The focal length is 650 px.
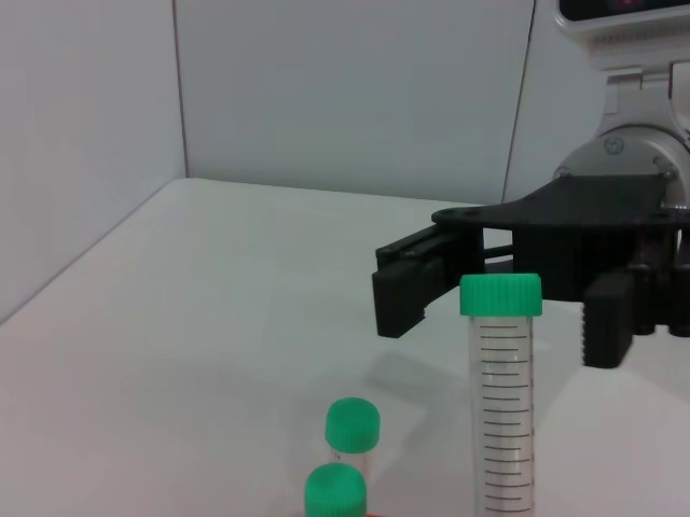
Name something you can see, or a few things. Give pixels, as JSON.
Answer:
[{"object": "tube", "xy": [506, 432]}]

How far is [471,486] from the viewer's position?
1.250 ft

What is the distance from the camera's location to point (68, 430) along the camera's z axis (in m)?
0.41

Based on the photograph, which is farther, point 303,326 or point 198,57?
point 198,57

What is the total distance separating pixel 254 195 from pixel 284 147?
0.07m

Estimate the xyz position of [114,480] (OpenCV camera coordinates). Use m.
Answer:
(-0.125, 0.124, 0.372)

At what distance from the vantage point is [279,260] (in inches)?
24.45

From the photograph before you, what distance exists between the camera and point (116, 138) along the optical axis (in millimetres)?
639

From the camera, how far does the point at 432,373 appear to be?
1.558ft

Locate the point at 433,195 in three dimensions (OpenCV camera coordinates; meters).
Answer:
(0.116, -0.079, 0.790)

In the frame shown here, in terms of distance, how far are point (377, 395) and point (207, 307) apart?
17.1 cm

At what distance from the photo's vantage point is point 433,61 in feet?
2.35

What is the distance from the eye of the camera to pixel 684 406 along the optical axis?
455 millimetres

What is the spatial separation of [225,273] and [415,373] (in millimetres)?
210

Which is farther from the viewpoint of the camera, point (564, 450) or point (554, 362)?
point (554, 362)

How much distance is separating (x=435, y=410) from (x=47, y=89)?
15.06 inches

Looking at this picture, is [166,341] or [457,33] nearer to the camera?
[166,341]

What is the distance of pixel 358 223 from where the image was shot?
2.318ft
